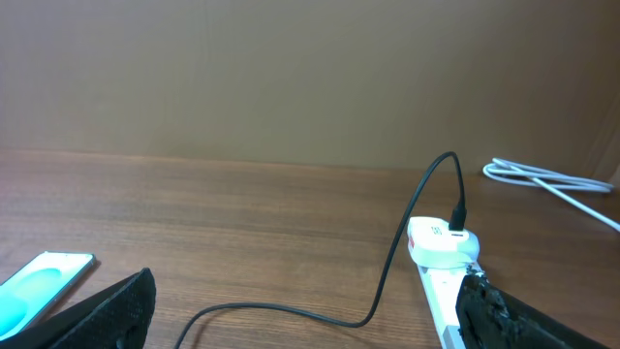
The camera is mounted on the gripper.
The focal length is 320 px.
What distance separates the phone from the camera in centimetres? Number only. 32.4
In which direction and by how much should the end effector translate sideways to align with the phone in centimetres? left 27.8
